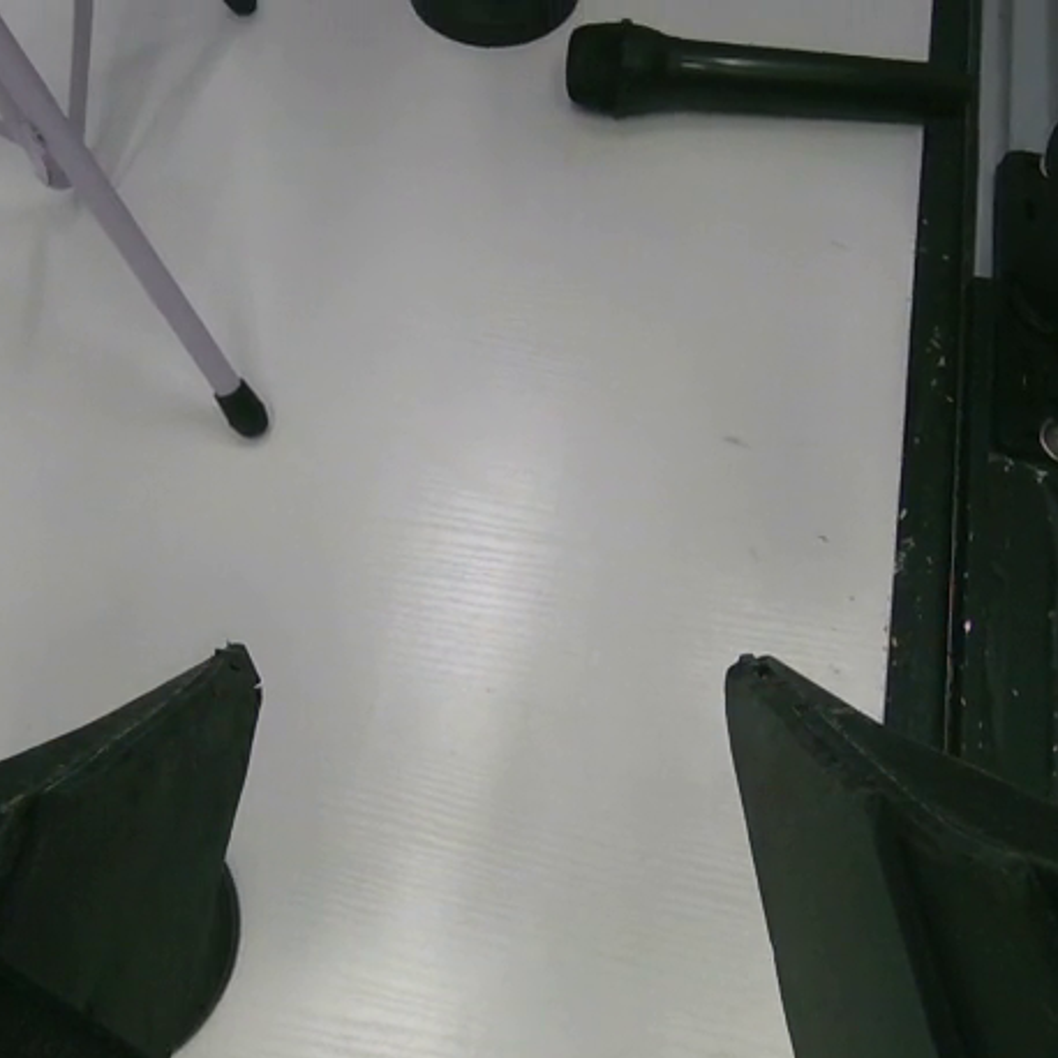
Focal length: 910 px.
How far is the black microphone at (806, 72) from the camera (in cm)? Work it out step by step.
Actual span ≈ 23.3 cm
Edge pixels: (567, 68), (964, 75)
Apparent span = √((964 - 567)² + (75 - 68)²) = 397 px
Distance = focal length · actual span / apparent span = 910 · 23.3 / 397 = 53.4 cm
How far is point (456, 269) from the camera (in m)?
0.501
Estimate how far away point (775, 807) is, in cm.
12.2
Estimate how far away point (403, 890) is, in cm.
38.8
